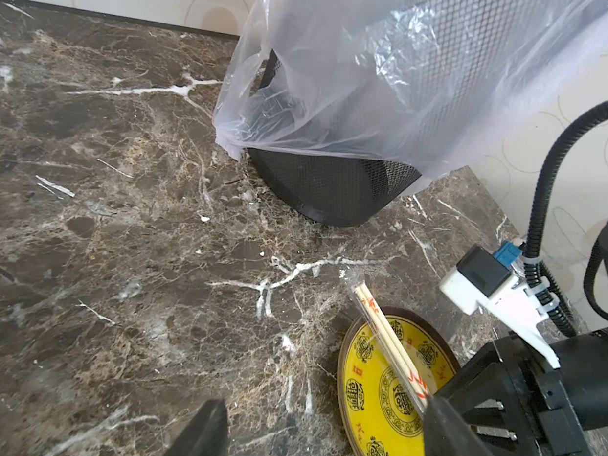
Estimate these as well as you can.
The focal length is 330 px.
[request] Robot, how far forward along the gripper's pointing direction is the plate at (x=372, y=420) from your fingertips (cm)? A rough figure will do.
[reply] Around 11 cm
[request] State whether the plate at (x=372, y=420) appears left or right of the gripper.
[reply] Right
